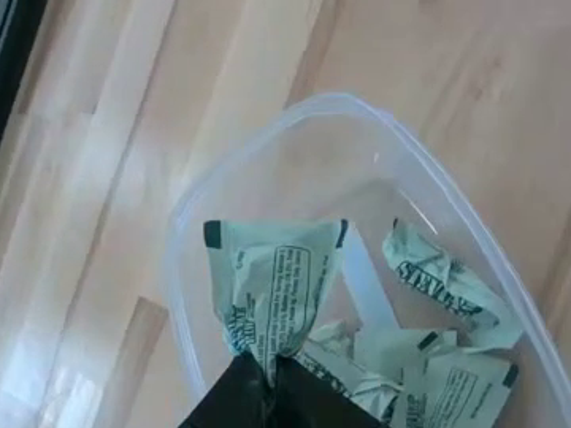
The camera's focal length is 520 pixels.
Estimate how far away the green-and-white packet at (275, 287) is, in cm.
11.1
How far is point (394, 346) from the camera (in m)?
0.166
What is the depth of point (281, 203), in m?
0.214
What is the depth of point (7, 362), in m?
0.314
